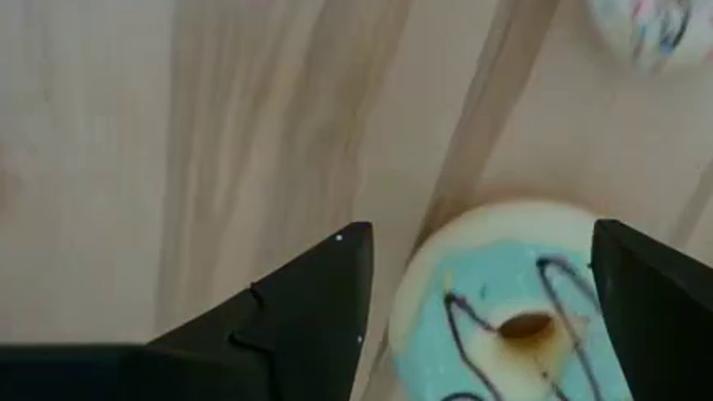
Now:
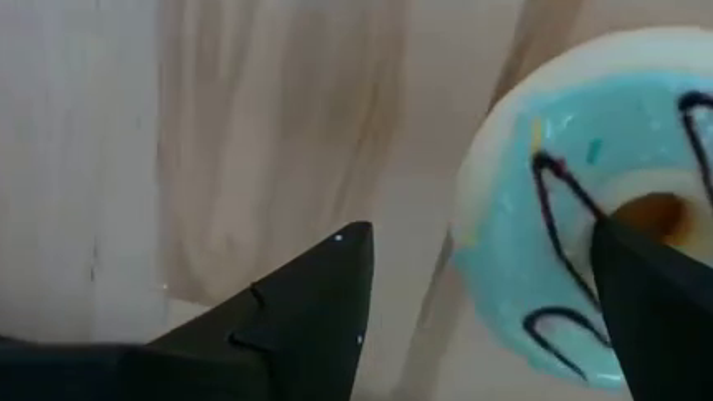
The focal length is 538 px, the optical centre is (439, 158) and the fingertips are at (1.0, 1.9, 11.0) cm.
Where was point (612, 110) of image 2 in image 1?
[494, 264]
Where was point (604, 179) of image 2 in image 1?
[491, 308]
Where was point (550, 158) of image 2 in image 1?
[455, 297]
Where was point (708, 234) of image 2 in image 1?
[562, 338]
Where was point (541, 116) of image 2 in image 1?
[450, 268]
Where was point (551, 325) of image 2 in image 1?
out of view
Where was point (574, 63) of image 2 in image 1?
[469, 225]
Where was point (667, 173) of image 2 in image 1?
[532, 303]
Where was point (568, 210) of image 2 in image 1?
[468, 329]
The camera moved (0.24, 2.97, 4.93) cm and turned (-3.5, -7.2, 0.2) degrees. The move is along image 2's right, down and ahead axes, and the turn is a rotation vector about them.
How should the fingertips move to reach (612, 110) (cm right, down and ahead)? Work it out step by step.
In image 1: (494, 264)
Lens distortion: small
Corrected for the turn = (494, 264) rotated by (3.5, 7.2, -0.2) degrees = (563, 232)
Disparity in y = 232 - 110 = 122 px
Pixels from centre = 232 - 158 = 74 px
Depth = (focal length * move down - pixels from centre * move ahead) / disparity = (538 * 2.97 - 74 * 4.93) / 122 = (1597.86 - 364.82) / 122 = 1233.04 / 122 = 10.1 cm
Right of the camera = (x - centre x) * depth / focal length = (612 - 439) * 10.1 / 538 = 3.2 cm
Down from the camera = (y - centre y) * depth / focal length = (110 - 158) * 10.1 / 538 = -0.9 cm
From the fingertips = (right, down, depth) - fingertips = (3.2, -0.9, 10.1) - (1.0, 1.9, 11.0) = (2.2, -2.8, -0.9) cm
Between the fingers? no
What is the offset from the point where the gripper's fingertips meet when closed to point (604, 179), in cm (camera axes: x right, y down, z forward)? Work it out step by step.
In image 1: (491, 308)
Lens distortion: small
Corrected for the turn = (491, 308) rotated by (3.5, 7.2, -0.2) degrees = (560, 275)
Disparity in y = 275 - 179 = 96 px
Pixels from centre = 275 - 158 = 117 px
Depth = (focal length * move down - pixels from centre * move ahead) / disparity = (538 * 2.97 - 117 * 4.93) / 96 = (1597.86 - 576.81) / 96 = 1021.05 / 96 = 10.6 cm
Right of the camera = (x - centre x) * depth / focal length = (604 - 439) * 10.6 / 538 = 3.3 cm
Down from the camera = (y - centre y) * depth / focal length = (179 - 158) * 10.6 / 538 = 0.4 cm
From the fingertips = (right, down, depth) - fingertips = (3.3, 0.4, 10.6) - (1.0, 1.9, 11.0) = (2.3, -1.5, -0.4) cm
Between the fingers? maybe
